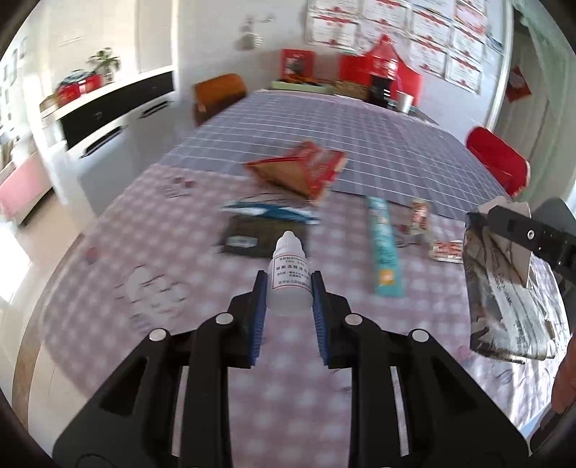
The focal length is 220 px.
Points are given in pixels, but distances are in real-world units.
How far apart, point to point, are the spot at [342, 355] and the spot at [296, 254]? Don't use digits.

Sixty-eight millimetres

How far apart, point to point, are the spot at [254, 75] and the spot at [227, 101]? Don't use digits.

Four hundred seventy-one millimetres

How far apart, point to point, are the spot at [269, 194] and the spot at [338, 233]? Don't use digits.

One hundred four millimetres

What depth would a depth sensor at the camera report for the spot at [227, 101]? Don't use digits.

Seven hundred ninety-one millimetres

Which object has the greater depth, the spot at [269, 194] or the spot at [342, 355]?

The spot at [269, 194]

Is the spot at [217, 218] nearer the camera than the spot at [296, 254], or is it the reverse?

The spot at [296, 254]

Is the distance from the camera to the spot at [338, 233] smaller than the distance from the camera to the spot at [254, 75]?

Yes

